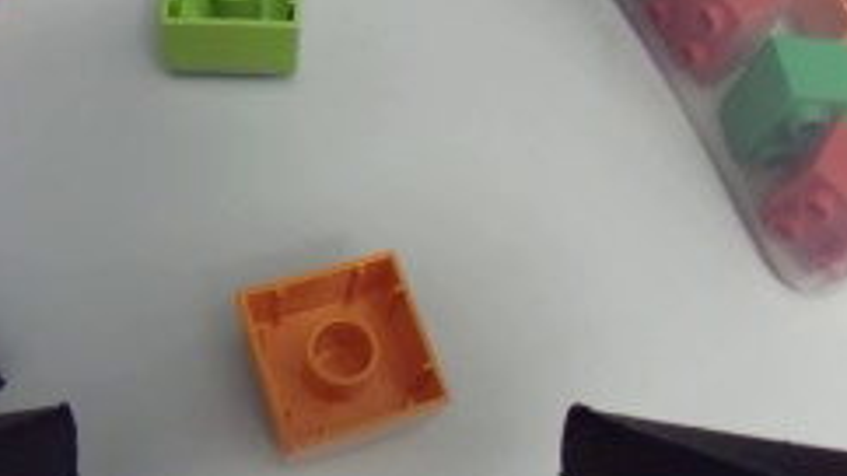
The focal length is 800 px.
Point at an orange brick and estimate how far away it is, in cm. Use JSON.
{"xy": [334, 327], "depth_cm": 14.6}
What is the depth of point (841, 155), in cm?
14.6
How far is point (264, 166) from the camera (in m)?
0.184
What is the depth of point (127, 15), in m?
0.201
